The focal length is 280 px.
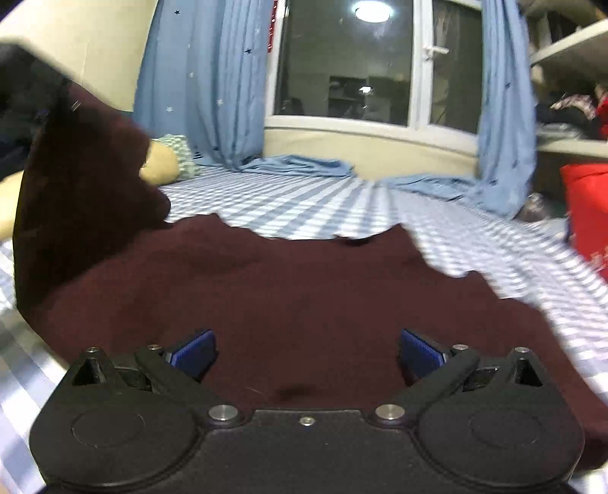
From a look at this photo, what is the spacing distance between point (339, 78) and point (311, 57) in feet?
0.714

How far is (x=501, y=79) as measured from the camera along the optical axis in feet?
2.769

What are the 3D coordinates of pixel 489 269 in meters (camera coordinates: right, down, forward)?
(0.284, 0.011, 0.379)

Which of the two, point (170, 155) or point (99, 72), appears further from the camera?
point (99, 72)

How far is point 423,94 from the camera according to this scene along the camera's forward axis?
47.74 inches

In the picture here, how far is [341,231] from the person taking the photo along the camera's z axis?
0.490 meters

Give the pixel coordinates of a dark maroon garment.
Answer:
(304, 289)

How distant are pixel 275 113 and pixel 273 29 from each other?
527 mm

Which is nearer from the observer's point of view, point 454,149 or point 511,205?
point 511,205

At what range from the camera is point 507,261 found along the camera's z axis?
422 mm

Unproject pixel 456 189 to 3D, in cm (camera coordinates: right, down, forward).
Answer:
(63.5, -31.2, 107.0)

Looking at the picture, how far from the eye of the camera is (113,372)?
0.207 ft

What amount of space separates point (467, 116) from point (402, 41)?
550 mm

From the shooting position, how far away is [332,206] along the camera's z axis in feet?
2.172

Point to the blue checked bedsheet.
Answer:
[304, 198]

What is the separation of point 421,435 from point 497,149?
1309mm

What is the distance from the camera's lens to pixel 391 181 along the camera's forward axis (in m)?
1.239

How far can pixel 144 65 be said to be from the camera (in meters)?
1.247

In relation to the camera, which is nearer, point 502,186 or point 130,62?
point 502,186
